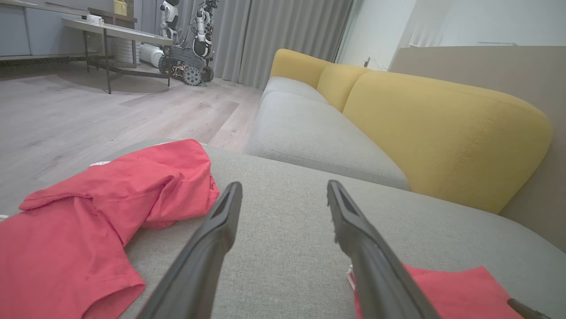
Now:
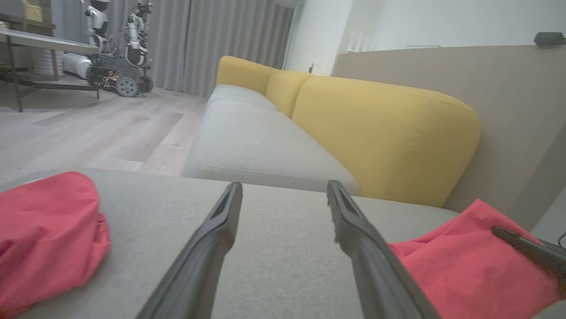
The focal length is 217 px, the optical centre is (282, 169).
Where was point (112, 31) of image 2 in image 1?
[182, 24]
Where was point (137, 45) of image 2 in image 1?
[203, 38]
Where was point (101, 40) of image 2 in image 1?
[172, 32]
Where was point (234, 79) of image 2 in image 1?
[287, 72]
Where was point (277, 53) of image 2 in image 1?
[331, 47]
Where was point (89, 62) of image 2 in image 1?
[161, 52]
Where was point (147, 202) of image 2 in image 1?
[233, 170]
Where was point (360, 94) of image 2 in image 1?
[419, 91]
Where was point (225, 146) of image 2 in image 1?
[284, 134]
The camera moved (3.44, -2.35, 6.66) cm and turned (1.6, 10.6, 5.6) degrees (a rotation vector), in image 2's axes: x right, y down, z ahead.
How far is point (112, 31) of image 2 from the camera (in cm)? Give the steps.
Same point in image 1: (182, 24)
Lens distortion: too large to triangulate
Depth by eye: about 269.5 cm
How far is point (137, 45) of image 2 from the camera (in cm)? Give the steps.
Same point in image 1: (203, 38)
Lens distortion: small
Without the rotation = (203, 38) rotated by (-1.6, -10.6, -5.6) degrees = (142, 45)
Parallax in x = 142 - 137 = 5 px, too small to triangulate
Depth by eye: about 213.9 cm
